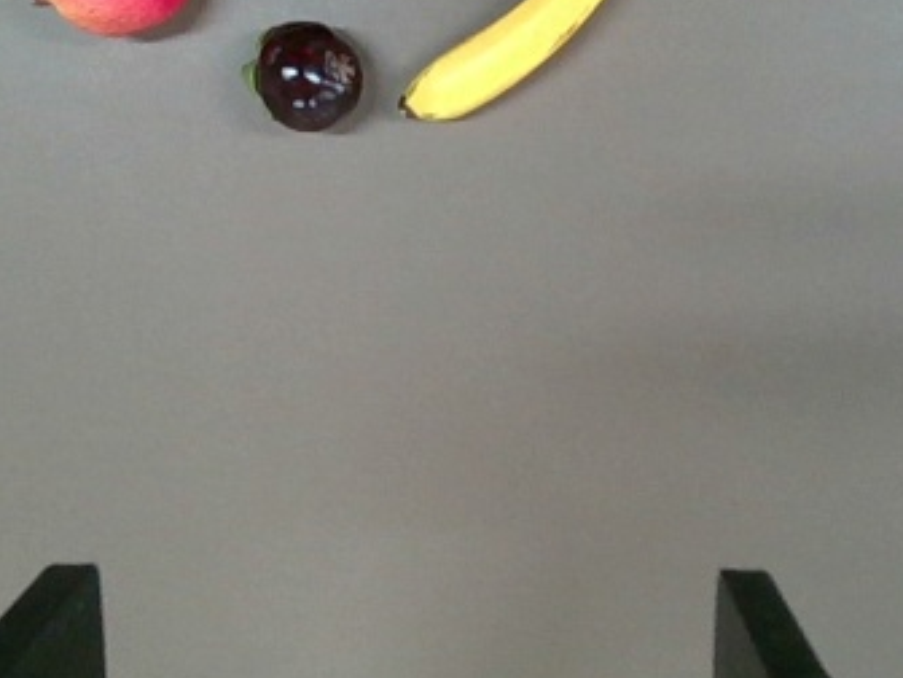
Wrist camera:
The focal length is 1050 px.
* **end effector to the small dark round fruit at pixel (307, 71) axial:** 41.4 cm.
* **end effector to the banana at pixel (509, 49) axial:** 42.4 cm.
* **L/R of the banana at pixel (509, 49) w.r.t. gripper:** Right.
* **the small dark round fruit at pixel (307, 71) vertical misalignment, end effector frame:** Up: 11.2 cm.
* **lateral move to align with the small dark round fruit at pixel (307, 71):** Left: 8.1 cm.
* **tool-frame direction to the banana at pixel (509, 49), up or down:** Up.
